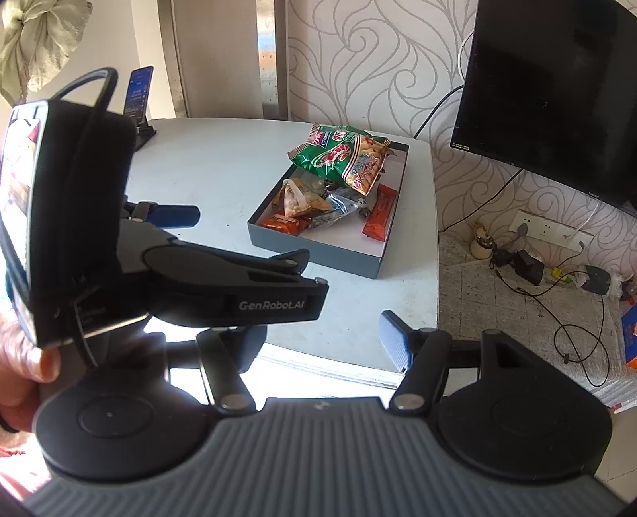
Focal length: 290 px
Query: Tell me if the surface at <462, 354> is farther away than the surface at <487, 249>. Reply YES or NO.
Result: NO
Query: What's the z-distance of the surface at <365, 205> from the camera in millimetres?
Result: 421 mm
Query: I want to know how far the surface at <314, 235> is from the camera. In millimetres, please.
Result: 403 mm
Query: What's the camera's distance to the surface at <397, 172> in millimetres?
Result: 520 mm
